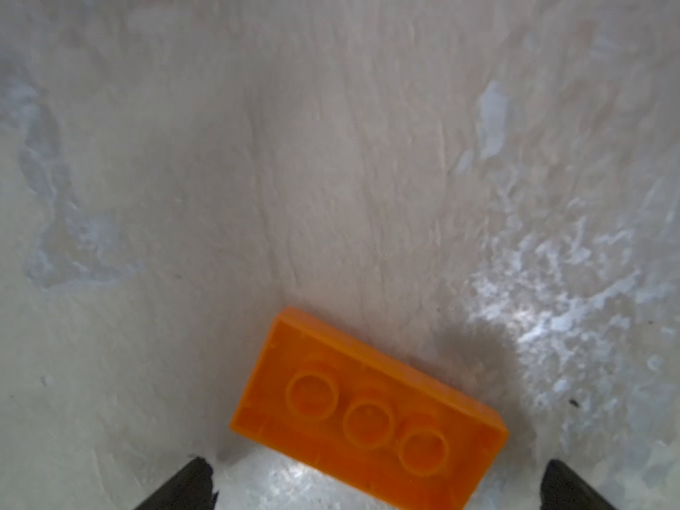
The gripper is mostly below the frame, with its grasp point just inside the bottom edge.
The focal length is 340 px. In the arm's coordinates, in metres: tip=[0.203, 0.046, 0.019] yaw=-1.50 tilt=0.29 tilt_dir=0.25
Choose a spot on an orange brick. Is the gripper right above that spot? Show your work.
Orange brick: pixel (334, 404)
Where the gripper would land: (373, 487)
Offset right in the image ≈ -0.010 m
Offset up in the image ≈ 0.027 m
Image right, in the arm's axes = (cos(yaw), sin(yaw)) = (cos(-1.50), sin(-1.50)) = (0.071, -0.997)
Image up, in the arm's axes = (-sin(yaw), cos(yaw)) = (0.997, 0.071)
Move = offset right × image right + offset up × image up = -0.010 × (0.071, -0.997) + 0.027 × (0.997, 0.071) = (0.026, 0.012) m
New position = tip + move = (0.203, 0.046) + (0.026, 0.012) = (0.229, 0.058) m
Length of the move = √(0.026² + 0.012²) = 0.029 m
Lined up (within 0.02 m)? 0.029 ≥ 0.02, so no
